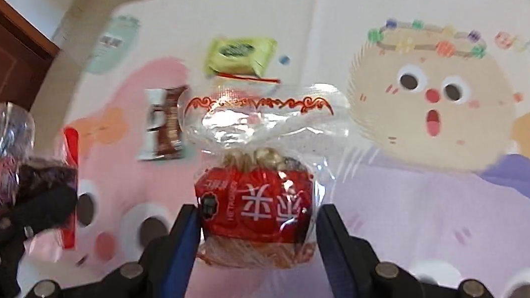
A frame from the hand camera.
(1) Imagine someone sliding the red label over to the brown chocolate packet located at column 165, row 123. Right or left, in the image?
Solution: Left
(2) If the green packet located at column 240, row 54 were pushed to the red label, would it move closer to the viewer or farther from the viewer?
Solution: Closer
(3) Ignoring horizontal offset, is the brown chocolate packet located at column 165, row 123 down or up from the red label in the frame?
Solution: Up
(4) Taking the red label as the starting point, is the green packet located at column 240, row 54 up or down in the frame?
Solution: Up
(5) The brown chocolate packet located at column 165, row 123 stays put; to reach it, must the red label move farther from the camera or closer to it?
Solution: Farther
